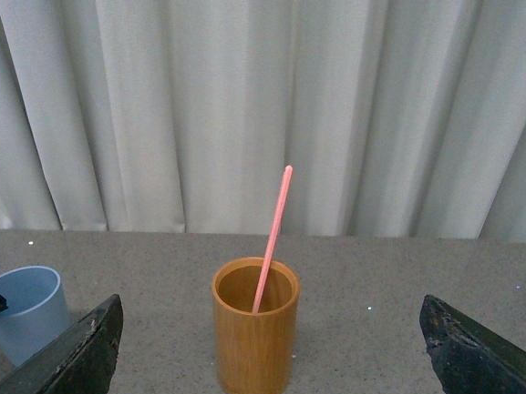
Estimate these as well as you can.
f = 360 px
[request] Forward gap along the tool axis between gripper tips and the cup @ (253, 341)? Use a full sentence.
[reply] The forward offset of the cup @ (253, 341) from the gripper's fingertips along the gripper's axis is 5.9 in.
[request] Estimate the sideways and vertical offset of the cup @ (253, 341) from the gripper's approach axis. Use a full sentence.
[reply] In gripper coordinates, pointing the fingers straight at the cup @ (253, 341) calls for a shift of 0.3 in right and 7.2 in down.
